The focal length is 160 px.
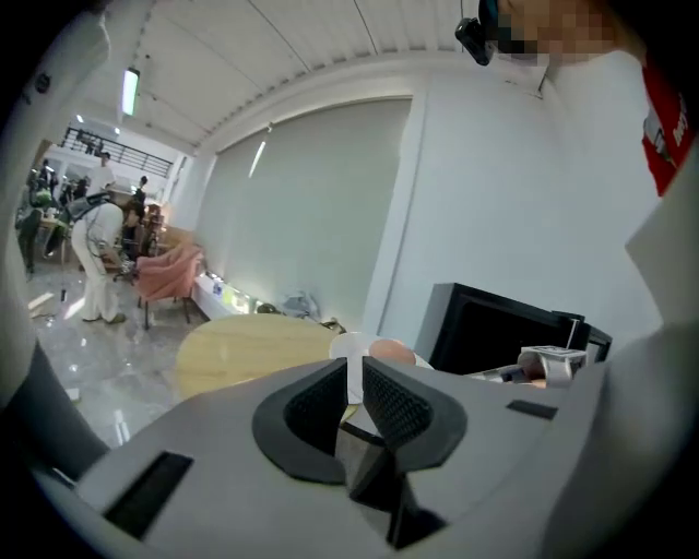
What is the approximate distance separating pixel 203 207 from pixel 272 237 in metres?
2.12

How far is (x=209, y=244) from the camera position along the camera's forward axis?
74.15 inches

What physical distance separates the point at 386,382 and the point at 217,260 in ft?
7.83

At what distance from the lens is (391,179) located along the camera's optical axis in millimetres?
961

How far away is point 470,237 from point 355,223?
26.65 inches

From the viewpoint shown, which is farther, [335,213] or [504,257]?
[335,213]

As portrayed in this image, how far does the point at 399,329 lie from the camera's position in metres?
0.76

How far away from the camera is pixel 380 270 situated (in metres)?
0.79

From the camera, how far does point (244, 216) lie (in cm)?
155.5

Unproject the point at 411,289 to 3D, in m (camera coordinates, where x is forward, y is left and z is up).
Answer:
(0.748, -0.277, -0.056)

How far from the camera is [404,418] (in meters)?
0.06

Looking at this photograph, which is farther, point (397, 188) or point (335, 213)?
point (335, 213)

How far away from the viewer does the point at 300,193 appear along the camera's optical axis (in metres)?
1.25

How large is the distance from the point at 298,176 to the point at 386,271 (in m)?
1.17

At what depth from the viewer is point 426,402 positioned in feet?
0.18

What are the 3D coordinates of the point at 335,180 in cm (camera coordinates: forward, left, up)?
(112.7, 11.9, 72.7)

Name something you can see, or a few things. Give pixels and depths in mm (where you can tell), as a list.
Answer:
- held plate [347, 348]
- black fridge [492, 329]: 314 mm

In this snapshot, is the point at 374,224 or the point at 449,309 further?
the point at 374,224
